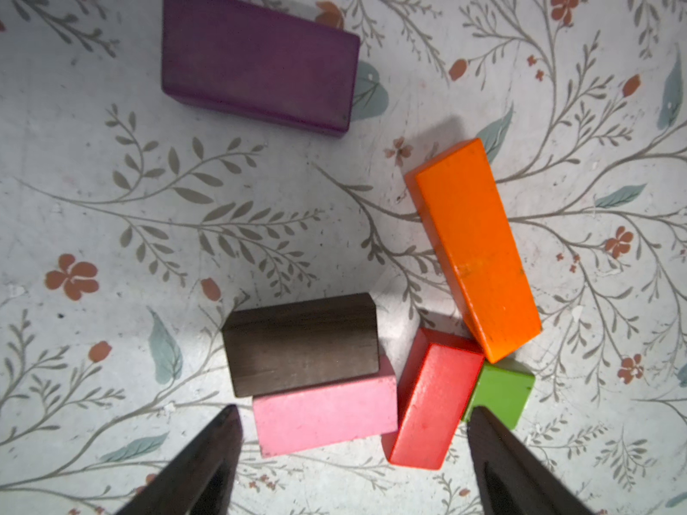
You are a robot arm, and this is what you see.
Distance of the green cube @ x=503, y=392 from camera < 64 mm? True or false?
False.
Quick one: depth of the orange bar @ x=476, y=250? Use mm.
115 mm.
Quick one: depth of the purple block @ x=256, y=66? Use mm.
92 mm.
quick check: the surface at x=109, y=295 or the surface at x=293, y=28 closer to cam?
The surface at x=293, y=28.
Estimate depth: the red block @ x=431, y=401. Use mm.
129 mm.
